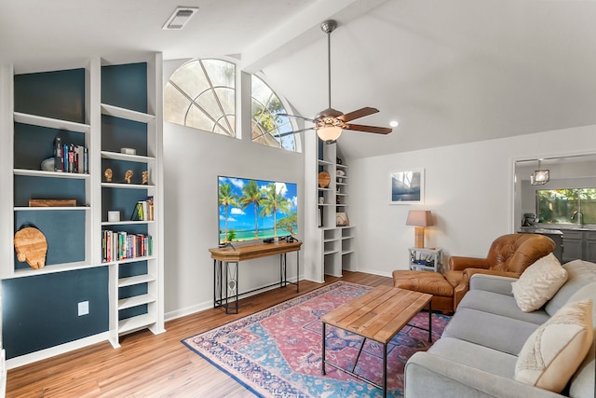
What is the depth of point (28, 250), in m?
2.330
